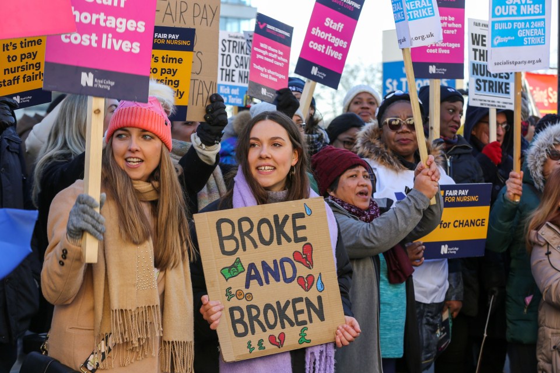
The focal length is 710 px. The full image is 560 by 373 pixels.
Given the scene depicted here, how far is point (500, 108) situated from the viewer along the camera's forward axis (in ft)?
21.3

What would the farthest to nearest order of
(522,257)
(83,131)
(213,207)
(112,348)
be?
(522,257) > (83,131) > (213,207) > (112,348)

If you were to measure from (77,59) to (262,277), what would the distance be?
129cm

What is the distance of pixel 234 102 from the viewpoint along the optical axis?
8.01 metres

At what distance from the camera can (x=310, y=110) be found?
6.53m

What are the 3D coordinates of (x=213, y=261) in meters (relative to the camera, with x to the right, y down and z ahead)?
(-0.31, 0.35, 3.26)

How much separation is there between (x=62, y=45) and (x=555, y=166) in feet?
12.7

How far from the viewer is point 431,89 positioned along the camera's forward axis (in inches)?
228

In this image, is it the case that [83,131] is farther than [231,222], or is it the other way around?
[83,131]

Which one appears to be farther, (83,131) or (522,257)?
(522,257)

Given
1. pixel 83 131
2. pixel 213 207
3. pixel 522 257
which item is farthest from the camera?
pixel 522 257

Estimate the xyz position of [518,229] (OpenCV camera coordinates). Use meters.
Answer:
(1.82, 0.33, 5.38)

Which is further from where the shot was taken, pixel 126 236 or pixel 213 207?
pixel 213 207

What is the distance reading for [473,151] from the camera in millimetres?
6637

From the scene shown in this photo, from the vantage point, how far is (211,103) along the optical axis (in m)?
4.28

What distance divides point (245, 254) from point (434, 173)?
154cm

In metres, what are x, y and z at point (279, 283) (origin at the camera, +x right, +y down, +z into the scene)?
(0.00, 0.46, 3.35)

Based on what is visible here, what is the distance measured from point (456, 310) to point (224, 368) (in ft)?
8.53

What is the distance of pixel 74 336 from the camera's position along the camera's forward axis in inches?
115

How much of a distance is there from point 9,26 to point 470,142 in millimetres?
5052

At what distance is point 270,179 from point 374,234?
826mm

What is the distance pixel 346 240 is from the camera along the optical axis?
4.12m

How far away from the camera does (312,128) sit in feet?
21.2
